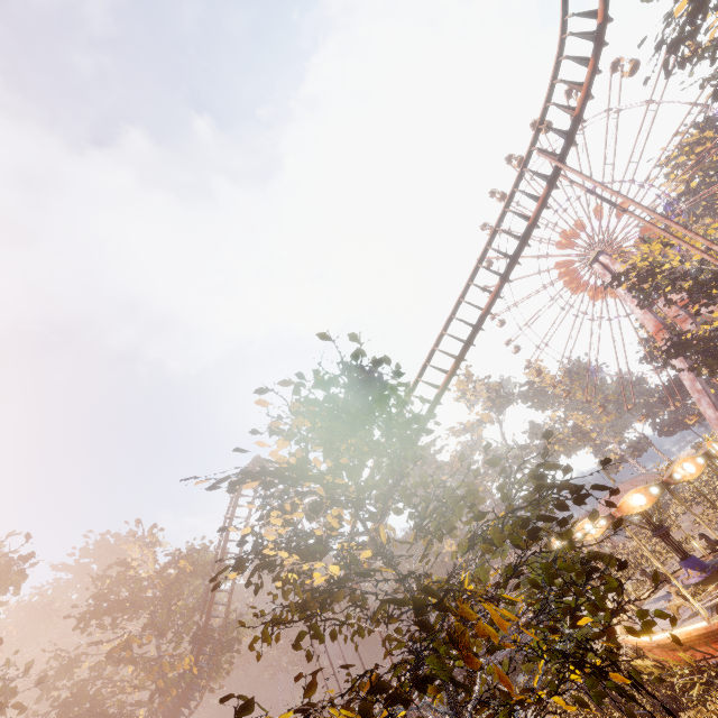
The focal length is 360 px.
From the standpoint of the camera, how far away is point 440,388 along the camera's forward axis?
60.7 ft

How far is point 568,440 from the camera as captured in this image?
201 ft

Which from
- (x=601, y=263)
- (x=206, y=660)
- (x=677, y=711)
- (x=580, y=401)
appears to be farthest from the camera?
(x=580, y=401)

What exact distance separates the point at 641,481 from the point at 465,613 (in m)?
16.3

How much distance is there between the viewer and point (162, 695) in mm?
25453

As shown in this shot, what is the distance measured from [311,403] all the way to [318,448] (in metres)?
0.63

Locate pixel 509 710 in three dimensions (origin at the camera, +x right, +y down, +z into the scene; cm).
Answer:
(120, 280, 286)

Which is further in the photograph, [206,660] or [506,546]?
[206,660]

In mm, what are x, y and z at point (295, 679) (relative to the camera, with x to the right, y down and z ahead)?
(-819, 4140, 4641)

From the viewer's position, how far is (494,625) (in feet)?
15.0

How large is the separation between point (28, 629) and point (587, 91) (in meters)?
77.6

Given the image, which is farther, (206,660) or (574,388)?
(574,388)

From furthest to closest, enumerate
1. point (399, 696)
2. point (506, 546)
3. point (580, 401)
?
point (580, 401), point (506, 546), point (399, 696)

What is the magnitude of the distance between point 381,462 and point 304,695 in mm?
2879

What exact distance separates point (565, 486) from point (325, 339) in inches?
148

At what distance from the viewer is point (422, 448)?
202 inches

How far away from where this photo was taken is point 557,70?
48.8ft

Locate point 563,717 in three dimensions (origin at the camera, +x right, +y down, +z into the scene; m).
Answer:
(8.12, 14.21, 14.23)

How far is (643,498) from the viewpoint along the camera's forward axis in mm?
12500

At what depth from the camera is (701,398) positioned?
38.5m

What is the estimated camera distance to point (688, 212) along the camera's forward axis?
63844 mm

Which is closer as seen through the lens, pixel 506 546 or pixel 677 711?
pixel 506 546

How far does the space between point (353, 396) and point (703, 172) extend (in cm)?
8207
